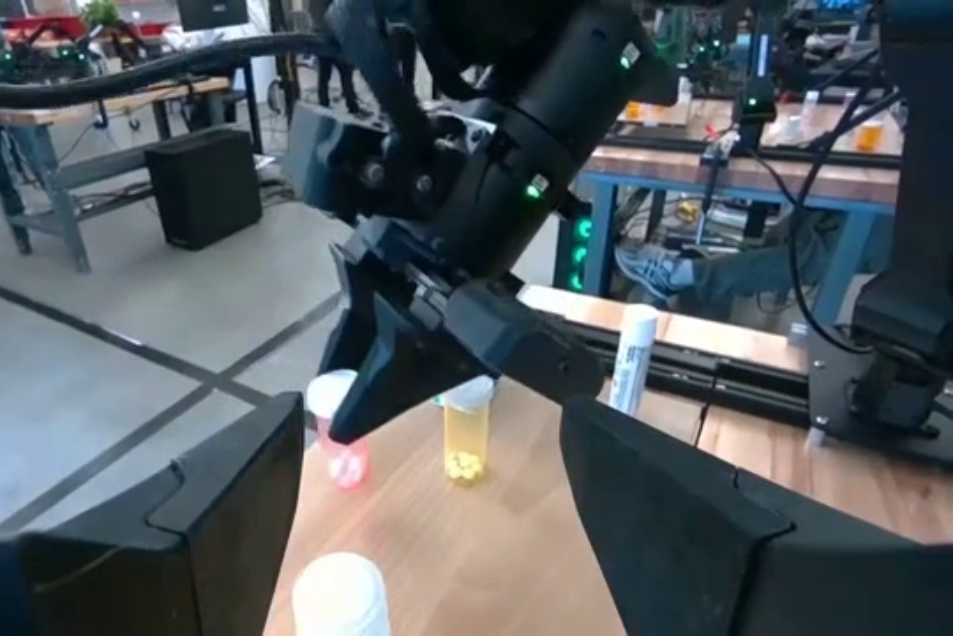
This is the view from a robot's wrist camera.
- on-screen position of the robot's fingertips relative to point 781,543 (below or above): above
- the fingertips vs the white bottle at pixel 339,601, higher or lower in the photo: higher
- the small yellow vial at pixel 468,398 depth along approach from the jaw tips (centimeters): 16.5
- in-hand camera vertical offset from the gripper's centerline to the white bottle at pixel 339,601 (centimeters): 9.6 down
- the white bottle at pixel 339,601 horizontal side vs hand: left
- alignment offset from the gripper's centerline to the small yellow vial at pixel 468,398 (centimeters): 2.8 right, then 8.0 down
